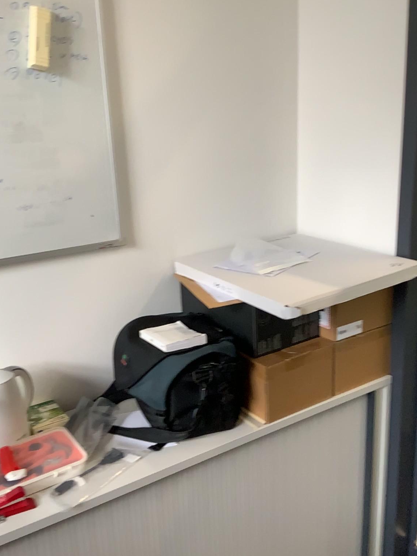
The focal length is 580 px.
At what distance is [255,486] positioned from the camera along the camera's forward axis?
1630 millimetres

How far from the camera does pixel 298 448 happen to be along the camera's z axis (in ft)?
5.56

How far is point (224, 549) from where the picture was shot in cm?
162

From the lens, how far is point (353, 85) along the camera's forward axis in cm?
175

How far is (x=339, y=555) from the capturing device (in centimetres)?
192

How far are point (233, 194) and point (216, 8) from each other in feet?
1.82

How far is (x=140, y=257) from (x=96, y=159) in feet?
1.06

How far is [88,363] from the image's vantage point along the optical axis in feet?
5.70

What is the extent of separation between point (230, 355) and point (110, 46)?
881 mm

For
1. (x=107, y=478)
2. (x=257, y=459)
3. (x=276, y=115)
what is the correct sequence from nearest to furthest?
(x=107, y=478) < (x=257, y=459) < (x=276, y=115)

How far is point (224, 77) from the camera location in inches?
70.6

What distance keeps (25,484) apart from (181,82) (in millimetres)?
1160

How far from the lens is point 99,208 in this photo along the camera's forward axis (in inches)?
64.1

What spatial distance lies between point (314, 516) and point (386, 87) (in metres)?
1.31

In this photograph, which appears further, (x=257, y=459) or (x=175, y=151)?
(x=175, y=151)

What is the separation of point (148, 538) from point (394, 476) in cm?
89

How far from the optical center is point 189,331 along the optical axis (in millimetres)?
1562

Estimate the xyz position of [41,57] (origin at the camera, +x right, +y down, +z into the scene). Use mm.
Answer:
(-415, -548, 1458)

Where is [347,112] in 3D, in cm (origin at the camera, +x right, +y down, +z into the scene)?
(43, -51, 179)

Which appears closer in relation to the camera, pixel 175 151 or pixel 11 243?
pixel 11 243

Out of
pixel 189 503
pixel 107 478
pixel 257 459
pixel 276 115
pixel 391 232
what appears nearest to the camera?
pixel 107 478

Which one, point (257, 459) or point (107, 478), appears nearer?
point (107, 478)

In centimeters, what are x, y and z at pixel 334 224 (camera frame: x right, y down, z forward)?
(42, -18, 192)
